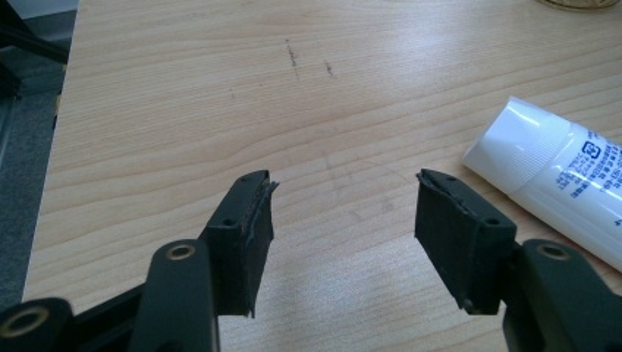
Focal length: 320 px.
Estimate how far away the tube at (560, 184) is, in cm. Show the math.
Real span ≈ 4.0 cm
Edge pixels: (539, 218), (595, 132)
Apparent span = √((595 - 539)² + (218 - 132)²) = 103 px
Depth = focal length × real span / apparent span = 320 × 4.0 / 103 = 12.4 cm
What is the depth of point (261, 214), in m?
0.088
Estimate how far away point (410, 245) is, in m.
0.143
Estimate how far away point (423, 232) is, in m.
0.094
